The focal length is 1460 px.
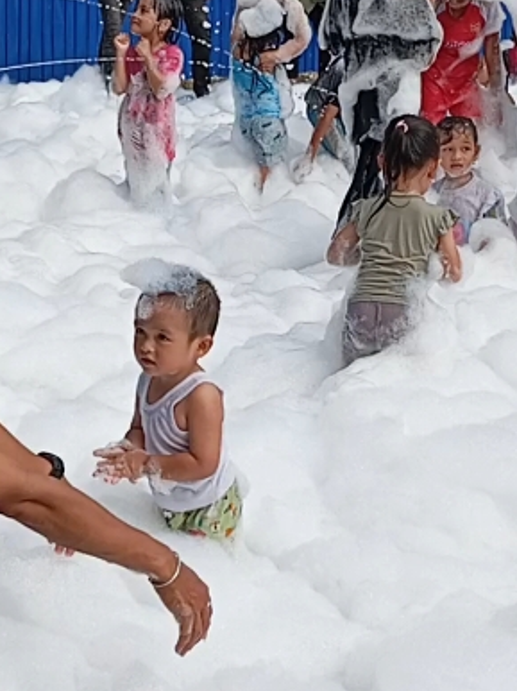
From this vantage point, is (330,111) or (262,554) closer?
(262,554)

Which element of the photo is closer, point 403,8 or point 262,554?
point 262,554

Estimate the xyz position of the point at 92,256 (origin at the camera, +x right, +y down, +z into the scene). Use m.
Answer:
(-0.65, -0.35, 5.77)

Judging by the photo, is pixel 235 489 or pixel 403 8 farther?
pixel 403 8

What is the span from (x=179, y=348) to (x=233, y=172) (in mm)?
4056

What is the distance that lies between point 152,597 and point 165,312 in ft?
2.02

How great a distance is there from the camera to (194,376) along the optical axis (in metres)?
3.30

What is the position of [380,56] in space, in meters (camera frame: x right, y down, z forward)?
(0.49, -1.18, 5.89)

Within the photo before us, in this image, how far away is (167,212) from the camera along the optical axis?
6.57 m

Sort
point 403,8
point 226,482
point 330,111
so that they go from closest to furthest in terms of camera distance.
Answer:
1. point 226,482
2. point 403,8
3. point 330,111

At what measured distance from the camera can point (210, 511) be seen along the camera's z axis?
336cm

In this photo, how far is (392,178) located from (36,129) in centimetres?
423

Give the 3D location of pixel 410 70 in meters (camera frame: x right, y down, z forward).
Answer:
(0.62, -1.12, 5.88)

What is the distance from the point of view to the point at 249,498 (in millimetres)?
3652

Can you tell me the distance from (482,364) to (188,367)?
1.41m

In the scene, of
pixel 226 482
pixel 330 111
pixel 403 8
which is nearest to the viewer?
pixel 226 482

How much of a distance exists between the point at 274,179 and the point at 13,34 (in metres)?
4.43

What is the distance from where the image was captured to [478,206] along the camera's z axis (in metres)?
5.59

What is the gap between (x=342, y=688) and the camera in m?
2.96

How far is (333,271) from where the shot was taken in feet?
19.0

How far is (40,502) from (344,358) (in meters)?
2.10

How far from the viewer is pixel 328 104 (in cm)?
711

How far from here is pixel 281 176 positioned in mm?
7249
